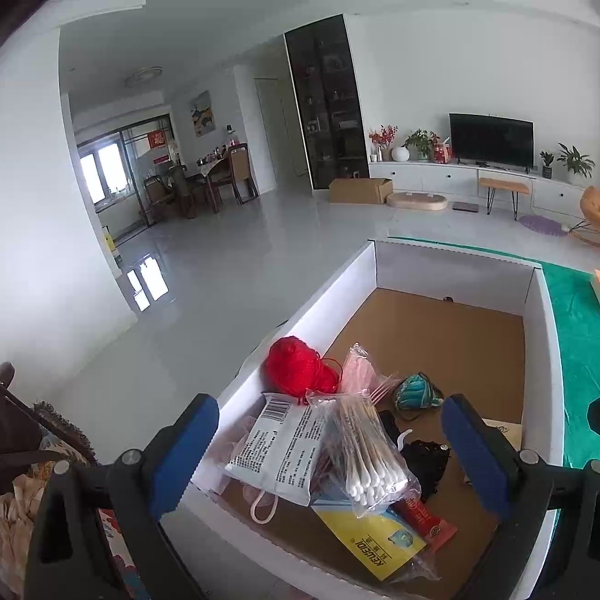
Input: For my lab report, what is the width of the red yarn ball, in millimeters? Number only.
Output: 55
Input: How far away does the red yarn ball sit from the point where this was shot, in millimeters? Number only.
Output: 290
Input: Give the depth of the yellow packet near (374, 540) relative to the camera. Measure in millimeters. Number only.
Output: 173
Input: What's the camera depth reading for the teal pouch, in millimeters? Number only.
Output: 316
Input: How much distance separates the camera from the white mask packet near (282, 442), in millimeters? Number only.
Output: 250
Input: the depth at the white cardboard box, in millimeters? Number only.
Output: 272
